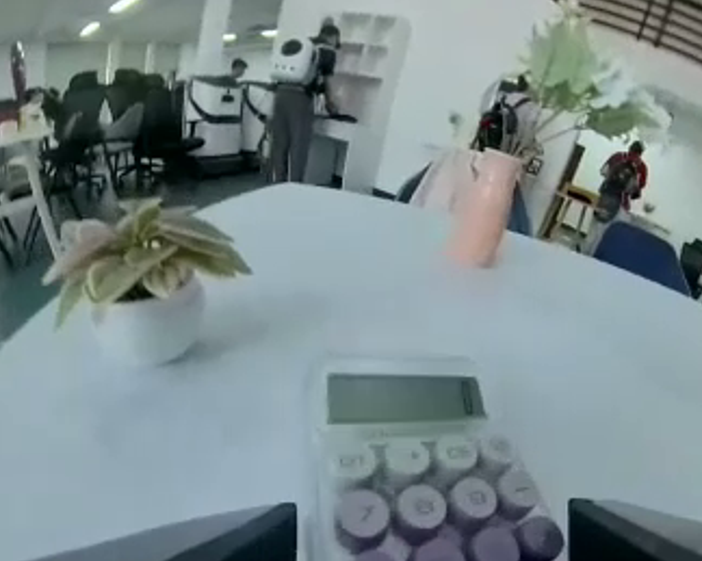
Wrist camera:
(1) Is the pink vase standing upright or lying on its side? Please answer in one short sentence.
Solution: The pink vase is standing upright.
(2) Report the depth value at the pink vase at (484, 209). Answer in feet.
Solution: approximately 1.1 feet
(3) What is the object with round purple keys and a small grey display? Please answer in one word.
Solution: Calculator
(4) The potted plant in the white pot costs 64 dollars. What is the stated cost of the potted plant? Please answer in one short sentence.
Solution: The potted plant costs 64 dollars.
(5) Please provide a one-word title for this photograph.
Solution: Tabletop
